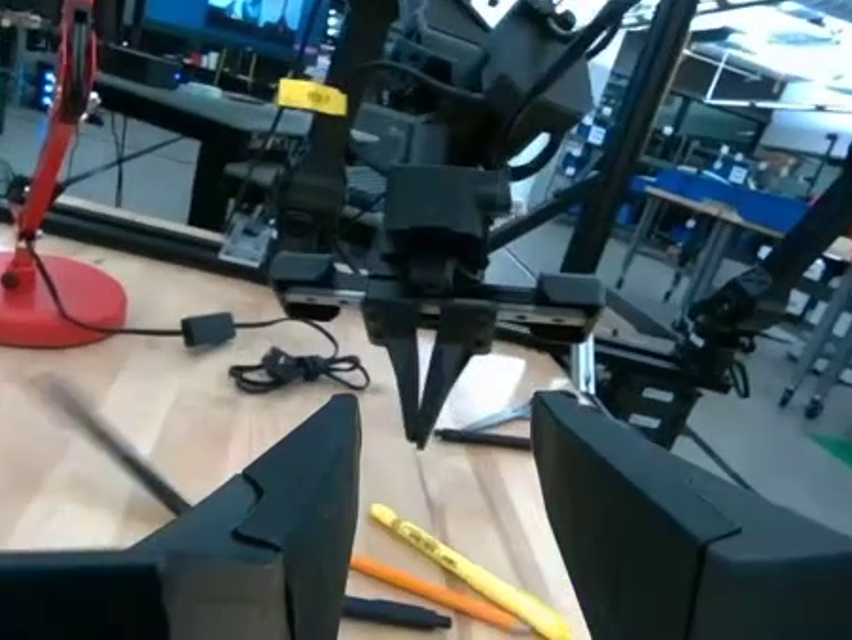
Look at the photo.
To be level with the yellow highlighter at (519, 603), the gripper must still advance 0.178 meters.
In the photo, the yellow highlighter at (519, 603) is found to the right of the gripper.
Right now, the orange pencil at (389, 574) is 0.275 meters from the gripper tips.
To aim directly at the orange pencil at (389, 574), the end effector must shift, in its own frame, down.
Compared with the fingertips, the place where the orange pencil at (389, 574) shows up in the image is lower.
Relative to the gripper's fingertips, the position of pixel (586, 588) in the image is lower.
